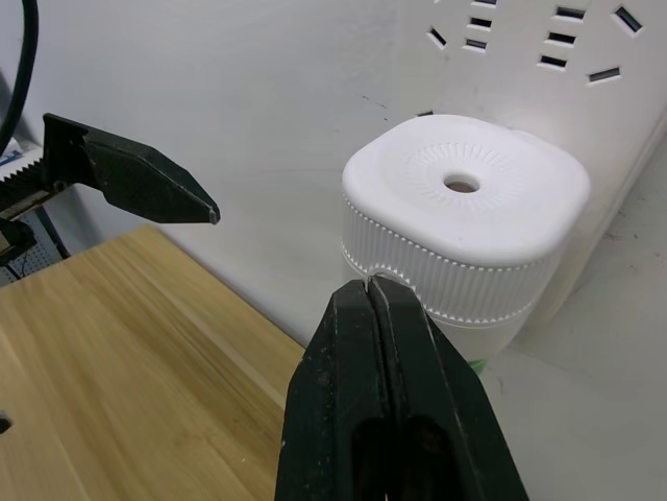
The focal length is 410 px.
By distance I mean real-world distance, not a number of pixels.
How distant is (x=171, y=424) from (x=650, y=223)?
35.2 cm

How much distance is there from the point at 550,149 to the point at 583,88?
0.061 feet

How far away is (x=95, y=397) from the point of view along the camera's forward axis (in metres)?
0.363

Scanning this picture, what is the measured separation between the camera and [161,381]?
0.371 metres

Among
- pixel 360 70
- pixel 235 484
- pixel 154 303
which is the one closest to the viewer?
pixel 360 70

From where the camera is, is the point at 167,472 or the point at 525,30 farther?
the point at 167,472

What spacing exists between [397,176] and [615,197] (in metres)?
0.069

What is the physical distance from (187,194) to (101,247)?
0.485 metres

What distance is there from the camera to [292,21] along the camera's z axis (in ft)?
0.683

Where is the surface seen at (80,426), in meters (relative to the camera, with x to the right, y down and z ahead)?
(-0.214, 0.152, 0.341)

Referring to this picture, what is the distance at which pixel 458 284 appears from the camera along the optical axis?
8.9cm

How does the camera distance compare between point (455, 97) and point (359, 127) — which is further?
point (359, 127)

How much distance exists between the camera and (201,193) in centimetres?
13.7

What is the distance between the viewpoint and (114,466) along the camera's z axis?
31.4cm

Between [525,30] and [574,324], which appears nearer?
[525,30]

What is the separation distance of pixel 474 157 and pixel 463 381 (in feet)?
0.225

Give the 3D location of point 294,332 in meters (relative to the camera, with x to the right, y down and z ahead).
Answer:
(-0.039, 0.086, 0.414)

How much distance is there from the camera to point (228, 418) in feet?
1.109

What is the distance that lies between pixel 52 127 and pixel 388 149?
128 mm

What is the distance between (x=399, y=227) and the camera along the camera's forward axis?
0.297 ft

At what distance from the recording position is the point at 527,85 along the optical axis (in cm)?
12.3

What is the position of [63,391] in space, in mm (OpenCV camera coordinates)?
(-249, 133, 371)

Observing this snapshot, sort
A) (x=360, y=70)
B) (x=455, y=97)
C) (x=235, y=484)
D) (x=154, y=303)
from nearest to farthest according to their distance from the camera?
(x=455, y=97) → (x=360, y=70) → (x=235, y=484) → (x=154, y=303)
